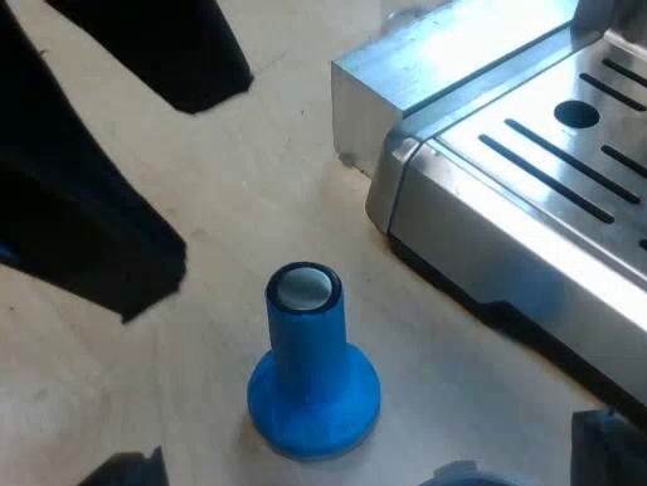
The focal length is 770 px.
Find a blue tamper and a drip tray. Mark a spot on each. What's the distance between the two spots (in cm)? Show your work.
Blue tamper: at (312, 389), depth ≈ 26.8 cm
Drip tray: at (578, 200), depth ≈ 29.1 cm
Offset in the image plane ≈ 12.1 cm
Depth offset = 29.1 - 26.8 = 2.3 cm
Straight-line distance = √(offset in the image plane² + depth offset²) = √(12.1² + 2.3²) = 12.3 cm
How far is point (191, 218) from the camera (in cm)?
36.8
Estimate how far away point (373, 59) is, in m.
0.359
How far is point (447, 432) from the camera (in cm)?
29.2
